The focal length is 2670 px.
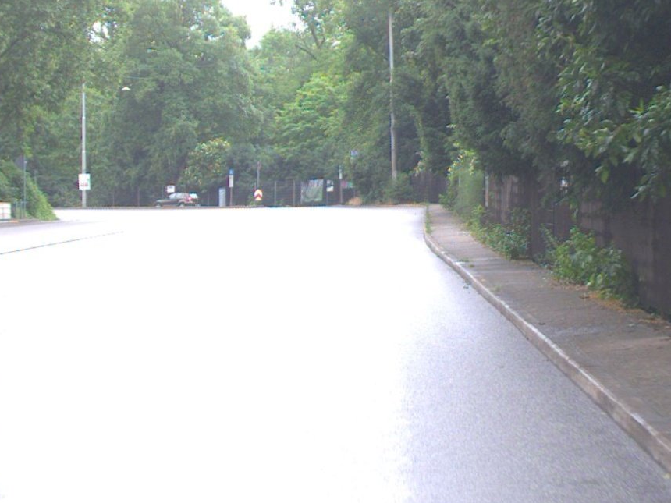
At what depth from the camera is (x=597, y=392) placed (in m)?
19.0

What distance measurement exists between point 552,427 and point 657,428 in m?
1.25

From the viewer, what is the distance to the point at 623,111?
2185cm

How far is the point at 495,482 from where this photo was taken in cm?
1337

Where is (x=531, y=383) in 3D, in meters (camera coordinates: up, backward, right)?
(-0.96, -19.66, 1.44)

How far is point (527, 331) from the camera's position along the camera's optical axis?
2628 centimetres

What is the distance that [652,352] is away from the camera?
67.6 feet

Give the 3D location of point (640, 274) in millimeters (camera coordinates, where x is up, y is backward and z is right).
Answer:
(-229, -27036, 3092)

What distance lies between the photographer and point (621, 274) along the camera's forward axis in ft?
94.0

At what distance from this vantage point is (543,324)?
26439 mm

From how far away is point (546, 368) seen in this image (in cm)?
2126

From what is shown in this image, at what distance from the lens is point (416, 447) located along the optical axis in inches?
597

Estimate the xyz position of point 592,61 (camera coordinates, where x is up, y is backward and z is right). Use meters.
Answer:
(1.65, -23.40, 2.26)
